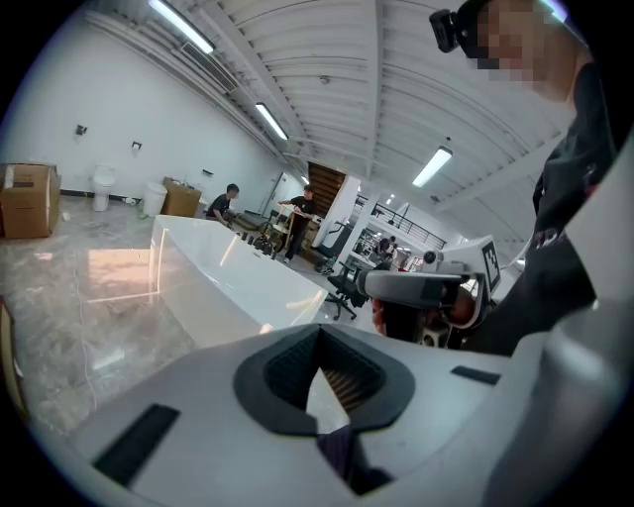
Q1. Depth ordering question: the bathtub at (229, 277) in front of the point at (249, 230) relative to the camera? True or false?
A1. True

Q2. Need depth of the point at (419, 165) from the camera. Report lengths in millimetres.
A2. ~2046mm

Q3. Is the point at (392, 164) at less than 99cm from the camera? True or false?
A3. False

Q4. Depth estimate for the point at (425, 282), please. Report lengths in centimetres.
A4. ~11.2cm

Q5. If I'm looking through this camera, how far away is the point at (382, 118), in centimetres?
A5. ~149.2cm

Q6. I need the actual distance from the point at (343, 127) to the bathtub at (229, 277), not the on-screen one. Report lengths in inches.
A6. ~110.2in

